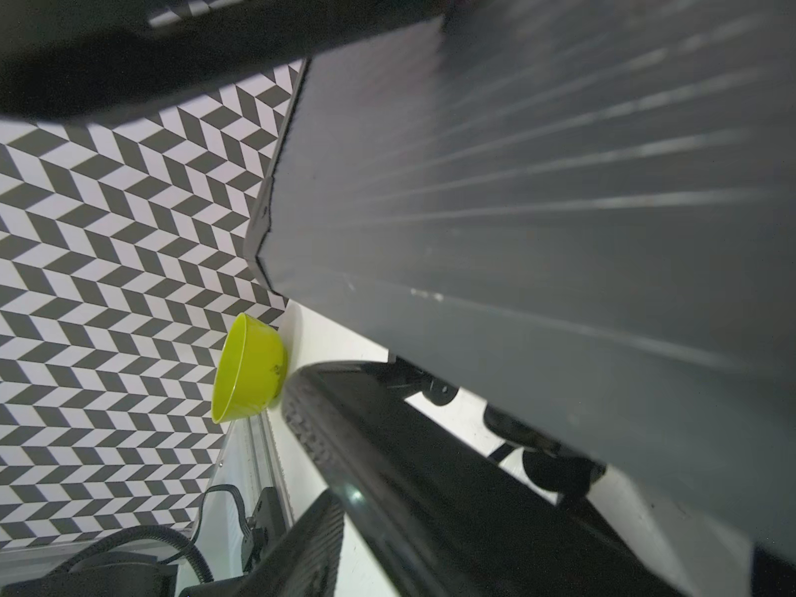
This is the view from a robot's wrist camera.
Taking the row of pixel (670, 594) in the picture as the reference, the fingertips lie above it.
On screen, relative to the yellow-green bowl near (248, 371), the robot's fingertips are lower.
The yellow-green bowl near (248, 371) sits 0.298 metres from the gripper's fingertips.
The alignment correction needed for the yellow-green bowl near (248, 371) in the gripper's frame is 0.175 metres to the left and 0.117 metres down.
